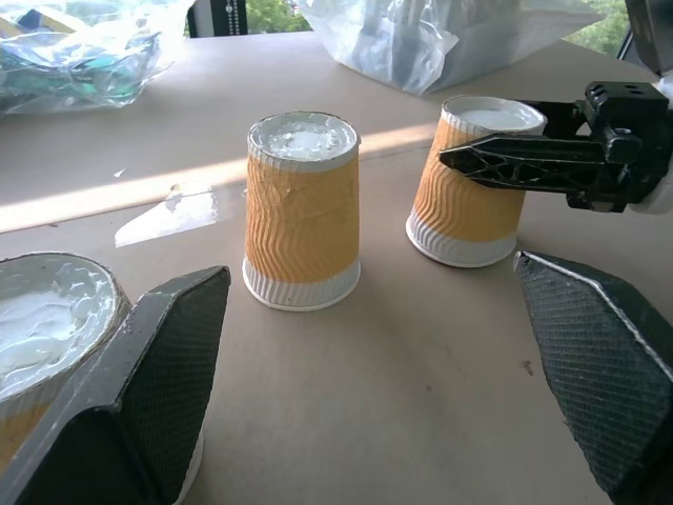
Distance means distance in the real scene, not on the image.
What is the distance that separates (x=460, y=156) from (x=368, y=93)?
0.282 meters

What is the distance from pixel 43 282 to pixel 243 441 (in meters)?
0.096

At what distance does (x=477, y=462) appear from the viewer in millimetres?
166

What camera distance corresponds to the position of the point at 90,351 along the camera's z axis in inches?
4.15

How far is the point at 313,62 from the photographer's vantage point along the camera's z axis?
54.7 centimetres

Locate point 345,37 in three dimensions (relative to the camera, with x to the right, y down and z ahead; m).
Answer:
(0.010, -0.259, 0.491)

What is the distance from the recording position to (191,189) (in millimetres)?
297

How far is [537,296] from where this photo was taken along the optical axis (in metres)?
0.092

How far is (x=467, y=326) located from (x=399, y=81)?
0.347 metres

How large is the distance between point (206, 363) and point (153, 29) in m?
0.468

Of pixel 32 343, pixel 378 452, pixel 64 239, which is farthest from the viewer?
pixel 64 239

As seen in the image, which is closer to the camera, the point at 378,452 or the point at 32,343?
the point at 32,343

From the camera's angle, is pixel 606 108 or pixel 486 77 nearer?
pixel 606 108

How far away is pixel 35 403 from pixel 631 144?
24.6 cm

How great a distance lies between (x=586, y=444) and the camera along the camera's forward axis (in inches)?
2.90

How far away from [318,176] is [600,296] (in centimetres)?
13.7

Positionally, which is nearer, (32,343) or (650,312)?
(650,312)

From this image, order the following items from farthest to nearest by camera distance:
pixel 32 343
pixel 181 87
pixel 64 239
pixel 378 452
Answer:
pixel 181 87 → pixel 64 239 → pixel 378 452 → pixel 32 343

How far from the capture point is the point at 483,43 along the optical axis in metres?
0.518

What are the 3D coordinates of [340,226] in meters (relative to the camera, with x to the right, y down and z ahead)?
(0.002, -0.014, 0.212)

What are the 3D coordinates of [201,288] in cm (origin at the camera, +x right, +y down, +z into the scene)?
(-2.8, 0.7, 8.5)

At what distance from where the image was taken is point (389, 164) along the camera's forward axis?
1.131 ft

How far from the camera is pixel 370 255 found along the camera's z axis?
0.258 meters
